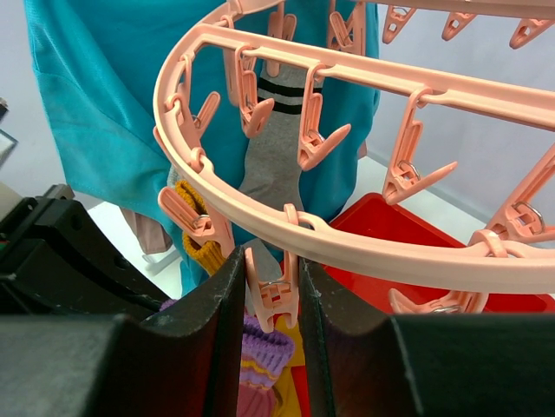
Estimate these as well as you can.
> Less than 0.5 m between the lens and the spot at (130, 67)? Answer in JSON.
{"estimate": true}
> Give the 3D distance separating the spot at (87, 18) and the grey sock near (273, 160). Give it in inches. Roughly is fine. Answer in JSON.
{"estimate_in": 9}
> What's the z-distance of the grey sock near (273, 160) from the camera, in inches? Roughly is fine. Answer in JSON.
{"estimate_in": 16}
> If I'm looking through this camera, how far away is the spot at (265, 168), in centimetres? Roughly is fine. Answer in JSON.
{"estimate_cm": 42}
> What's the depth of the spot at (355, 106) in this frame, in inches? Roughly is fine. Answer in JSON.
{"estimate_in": 16}
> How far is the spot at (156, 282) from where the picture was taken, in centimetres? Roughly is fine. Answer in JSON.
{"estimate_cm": 57}
